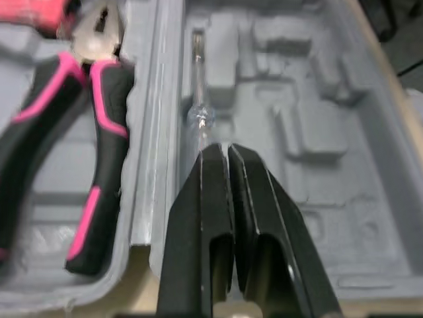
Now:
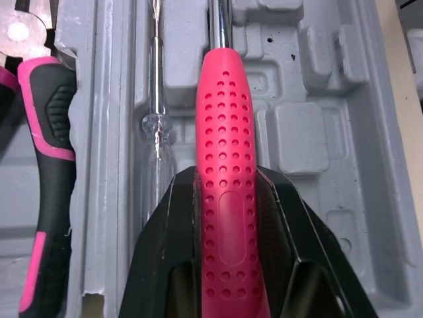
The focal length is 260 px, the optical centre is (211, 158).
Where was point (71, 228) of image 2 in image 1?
[121, 189]
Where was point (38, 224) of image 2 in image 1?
[92, 184]
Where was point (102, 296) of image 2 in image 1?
[149, 246]
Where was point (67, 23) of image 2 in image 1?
[130, 41]
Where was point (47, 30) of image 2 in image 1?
[115, 44]
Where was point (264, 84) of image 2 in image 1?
[284, 94]
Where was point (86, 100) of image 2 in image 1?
[142, 92]
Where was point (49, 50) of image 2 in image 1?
[116, 56]
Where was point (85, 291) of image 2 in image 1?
[132, 241]
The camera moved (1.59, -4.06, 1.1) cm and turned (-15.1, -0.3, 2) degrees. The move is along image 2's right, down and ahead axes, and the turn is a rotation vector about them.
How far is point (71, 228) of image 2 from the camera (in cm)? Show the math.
In image 1: (121, 189)
Lens distortion: small
Corrected for the turn = (121, 189) rotated by (15.1, 0.3, -2) degrees = (122, 123)
Disparity in y = 123 - 228 = -105 px
Pixels from centre = 123 - 158 = -35 px
Depth = (focal length * move down - pixels from centre * move ahead) / disparity = (260 * (-4.06) - (-35) * 1.1) / (-105) = (-1055.6 - (-38.5)) / (-105) = -1017.1 / (-105) = 9.7 cm
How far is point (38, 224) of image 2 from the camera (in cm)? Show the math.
In image 1: (92, 184)
Lens distortion: small
Corrected for the turn = (92, 184) rotated by (15.1, 0.3, -2) degrees = (93, 119)
Disparity in y = 119 - 224 = -105 px
Pixels from centre = 119 - 158 = -39 px
Depth = (focal length * move down - pixels from centre * move ahead) / disparity = (260 * (-4.06) - (-39) * 1.1) / (-105) = (-1055.6 - (-42.9)) / (-105) = -1012.7 / (-105) = 9.6 cm
